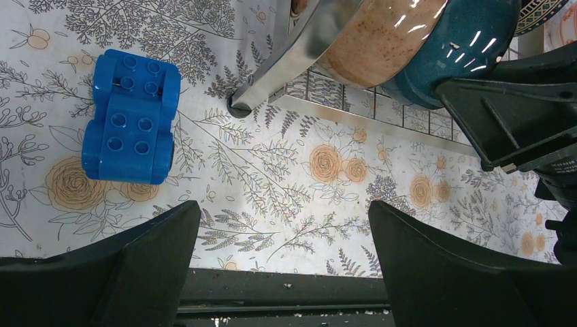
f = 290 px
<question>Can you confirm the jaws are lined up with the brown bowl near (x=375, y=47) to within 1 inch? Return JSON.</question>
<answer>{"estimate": false}</answer>
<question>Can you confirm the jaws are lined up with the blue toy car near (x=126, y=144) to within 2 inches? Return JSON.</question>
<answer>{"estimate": false}</answer>
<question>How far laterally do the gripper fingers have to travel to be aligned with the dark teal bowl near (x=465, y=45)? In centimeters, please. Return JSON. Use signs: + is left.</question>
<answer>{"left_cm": -12.3}</answer>
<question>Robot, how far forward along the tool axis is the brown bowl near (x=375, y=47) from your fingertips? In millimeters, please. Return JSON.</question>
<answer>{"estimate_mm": 91}</answer>
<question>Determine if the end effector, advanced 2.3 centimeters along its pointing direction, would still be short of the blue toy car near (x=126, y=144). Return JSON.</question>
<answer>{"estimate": true}</answer>
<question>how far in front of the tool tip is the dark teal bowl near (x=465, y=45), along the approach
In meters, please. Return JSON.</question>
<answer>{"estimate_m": 0.111}</answer>
